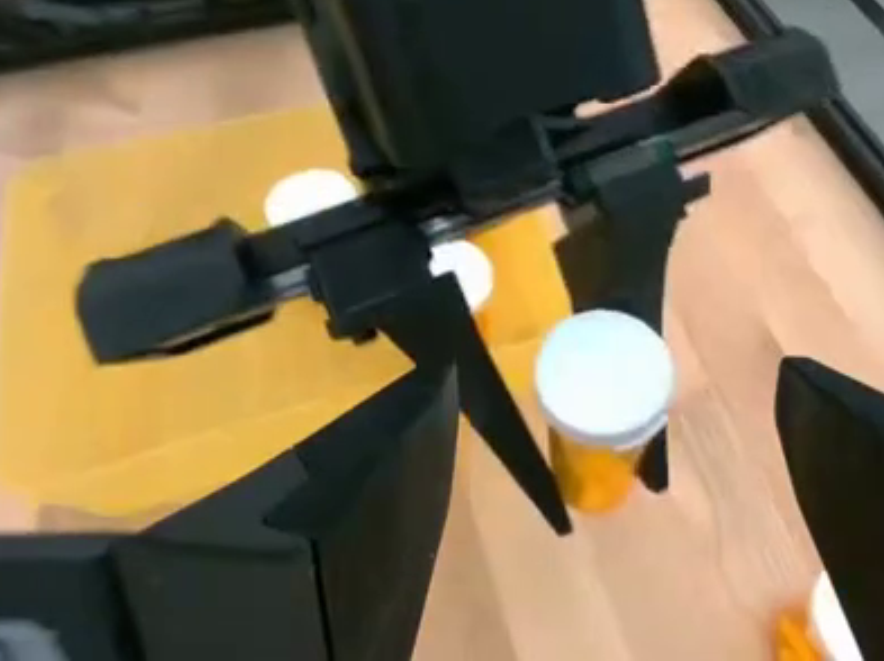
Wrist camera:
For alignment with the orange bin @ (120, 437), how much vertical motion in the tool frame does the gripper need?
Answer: Down 0.152 m.
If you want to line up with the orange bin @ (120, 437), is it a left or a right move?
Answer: Left.
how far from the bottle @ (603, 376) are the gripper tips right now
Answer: About 0.027 m.
